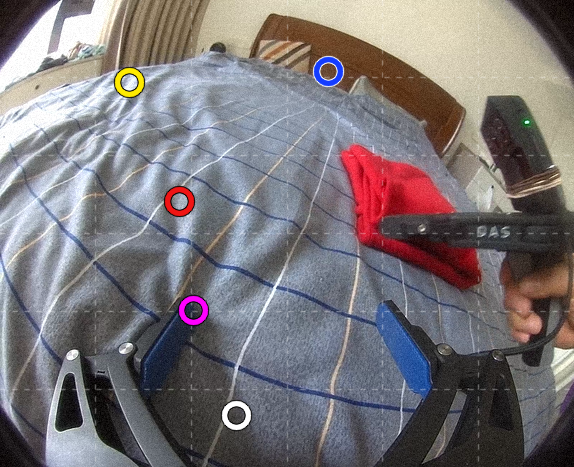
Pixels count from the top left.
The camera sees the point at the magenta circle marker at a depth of 9.3 cm.
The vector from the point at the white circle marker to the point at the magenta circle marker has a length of 5.1 cm.
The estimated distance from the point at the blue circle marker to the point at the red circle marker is 172.7 cm.
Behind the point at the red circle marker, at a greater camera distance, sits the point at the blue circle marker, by 115.4 cm.
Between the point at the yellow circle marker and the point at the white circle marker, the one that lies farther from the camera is the point at the yellow circle marker.
